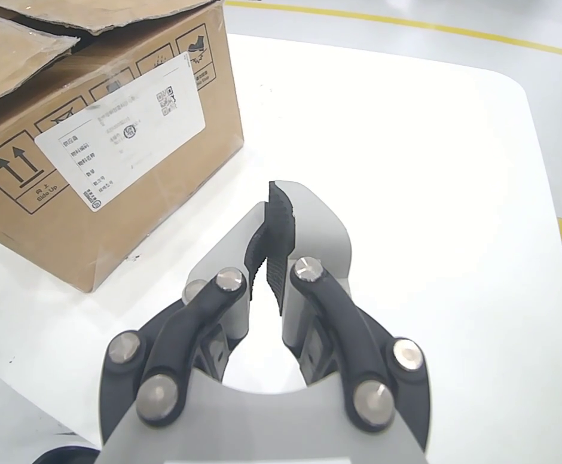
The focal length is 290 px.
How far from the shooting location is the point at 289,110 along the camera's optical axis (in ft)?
1.277

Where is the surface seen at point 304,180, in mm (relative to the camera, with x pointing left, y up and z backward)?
(-23, 57, -327)

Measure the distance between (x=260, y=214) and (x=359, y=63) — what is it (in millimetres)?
442

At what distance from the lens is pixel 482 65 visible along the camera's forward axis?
1537 millimetres

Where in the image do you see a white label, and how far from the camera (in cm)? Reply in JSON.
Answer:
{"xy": [121, 134], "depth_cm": 20.7}

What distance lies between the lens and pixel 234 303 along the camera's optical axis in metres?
0.083

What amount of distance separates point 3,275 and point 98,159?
18.8 cm

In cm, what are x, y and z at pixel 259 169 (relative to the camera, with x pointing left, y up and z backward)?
(2.9, 7.2, -33.5)

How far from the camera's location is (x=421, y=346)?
240 millimetres

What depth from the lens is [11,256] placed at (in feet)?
0.926

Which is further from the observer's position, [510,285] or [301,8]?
[301,8]

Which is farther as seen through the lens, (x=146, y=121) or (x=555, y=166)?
(x=555, y=166)

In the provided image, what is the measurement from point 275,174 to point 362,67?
0.262 meters

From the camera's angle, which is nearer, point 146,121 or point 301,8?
point 146,121

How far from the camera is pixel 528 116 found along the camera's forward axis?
37.7 centimetres

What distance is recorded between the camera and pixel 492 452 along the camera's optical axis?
0.205 meters

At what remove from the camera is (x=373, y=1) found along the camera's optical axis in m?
1.977

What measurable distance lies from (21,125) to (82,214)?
8.0cm
